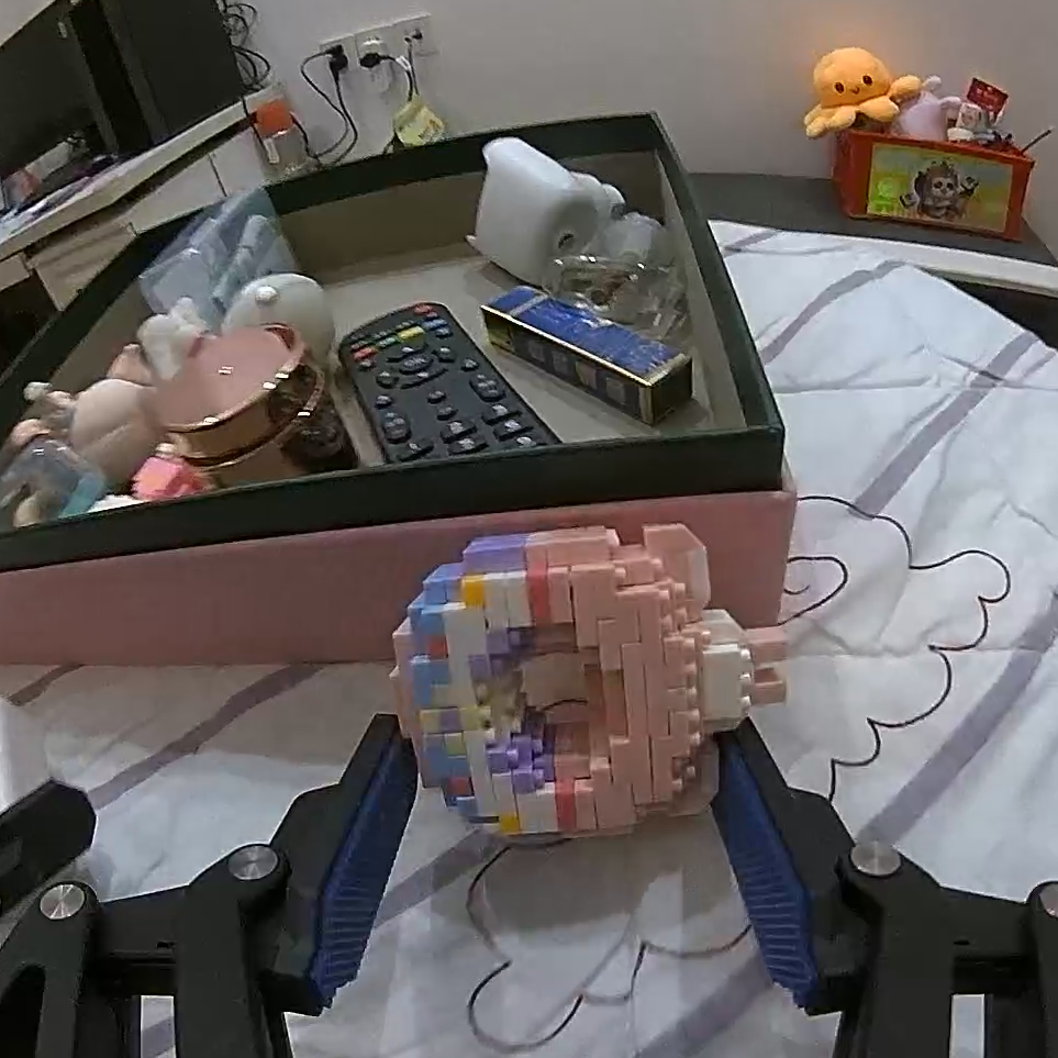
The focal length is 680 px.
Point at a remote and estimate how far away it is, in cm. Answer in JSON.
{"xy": [441, 388], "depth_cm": 19.8}
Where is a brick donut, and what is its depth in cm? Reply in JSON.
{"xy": [561, 679], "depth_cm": 10.9}
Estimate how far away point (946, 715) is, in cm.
12.6
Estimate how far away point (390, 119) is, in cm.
111.8
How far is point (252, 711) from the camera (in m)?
0.157
